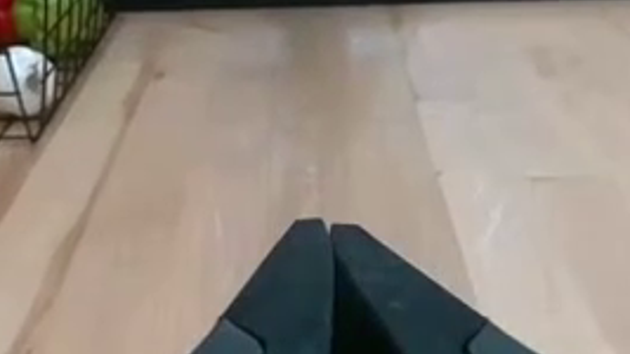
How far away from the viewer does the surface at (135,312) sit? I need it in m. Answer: about 0.333 meters
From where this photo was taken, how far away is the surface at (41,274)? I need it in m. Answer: about 0.356 meters
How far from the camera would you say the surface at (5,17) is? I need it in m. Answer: about 0.558 meters
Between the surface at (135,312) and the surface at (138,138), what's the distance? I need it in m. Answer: about 0.166 meters
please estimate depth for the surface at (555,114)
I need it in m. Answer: about 0.497 meters
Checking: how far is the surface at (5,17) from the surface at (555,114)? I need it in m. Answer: about 0.400 meters
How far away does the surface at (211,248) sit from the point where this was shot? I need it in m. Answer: about 0.374 meters
